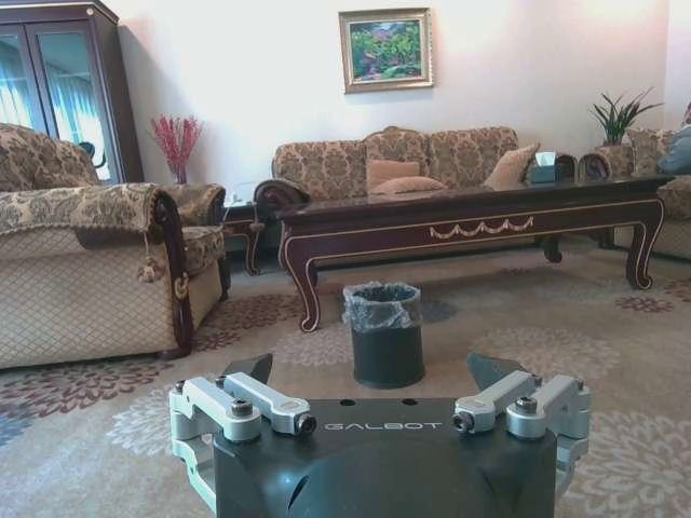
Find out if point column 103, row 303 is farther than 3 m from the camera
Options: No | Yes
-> No
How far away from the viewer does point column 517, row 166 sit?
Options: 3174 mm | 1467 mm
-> 3174 mm
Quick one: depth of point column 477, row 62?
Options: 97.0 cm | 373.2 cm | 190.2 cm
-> 373.2 cm
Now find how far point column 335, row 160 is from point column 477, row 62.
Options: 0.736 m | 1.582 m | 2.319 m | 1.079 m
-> 1.582 m
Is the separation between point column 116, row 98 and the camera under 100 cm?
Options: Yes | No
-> No
